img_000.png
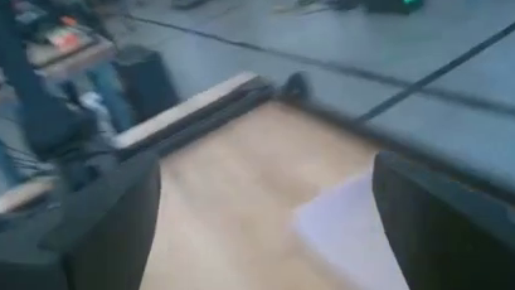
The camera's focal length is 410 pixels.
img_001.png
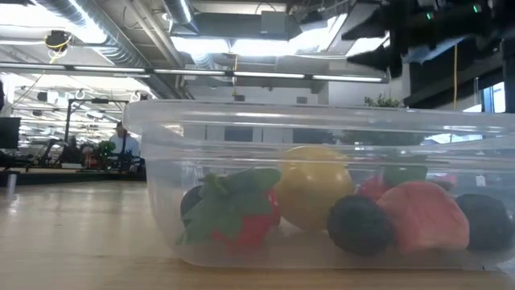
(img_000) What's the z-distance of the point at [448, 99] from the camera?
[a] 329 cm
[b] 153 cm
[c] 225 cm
c
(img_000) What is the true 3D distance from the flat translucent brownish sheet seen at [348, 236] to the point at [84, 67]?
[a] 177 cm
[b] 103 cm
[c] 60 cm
a
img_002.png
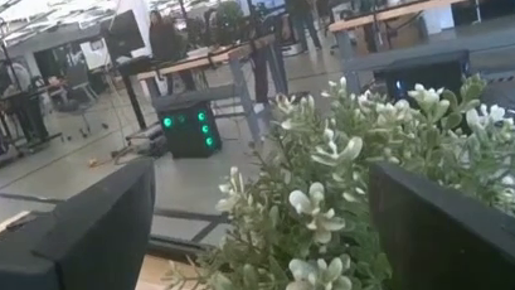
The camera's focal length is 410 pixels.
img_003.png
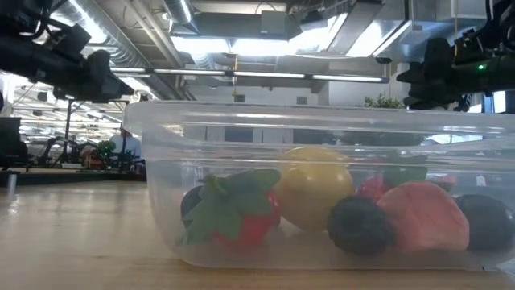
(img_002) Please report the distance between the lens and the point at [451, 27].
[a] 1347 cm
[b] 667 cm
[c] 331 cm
c
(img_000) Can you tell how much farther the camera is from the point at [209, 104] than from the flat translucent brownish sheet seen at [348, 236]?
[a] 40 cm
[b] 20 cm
a
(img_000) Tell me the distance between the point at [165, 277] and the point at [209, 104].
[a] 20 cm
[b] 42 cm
b
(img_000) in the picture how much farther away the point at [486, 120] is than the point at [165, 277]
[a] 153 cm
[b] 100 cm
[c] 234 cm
a
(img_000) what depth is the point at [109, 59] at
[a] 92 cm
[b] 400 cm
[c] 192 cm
c
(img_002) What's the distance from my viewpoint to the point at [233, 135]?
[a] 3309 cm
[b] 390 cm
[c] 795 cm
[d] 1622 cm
b
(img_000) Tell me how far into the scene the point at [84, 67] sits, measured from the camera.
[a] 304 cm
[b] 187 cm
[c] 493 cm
b
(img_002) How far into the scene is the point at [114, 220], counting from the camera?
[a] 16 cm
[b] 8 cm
b
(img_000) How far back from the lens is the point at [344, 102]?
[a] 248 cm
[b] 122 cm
a
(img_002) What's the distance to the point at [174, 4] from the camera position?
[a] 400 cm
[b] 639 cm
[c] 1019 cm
a
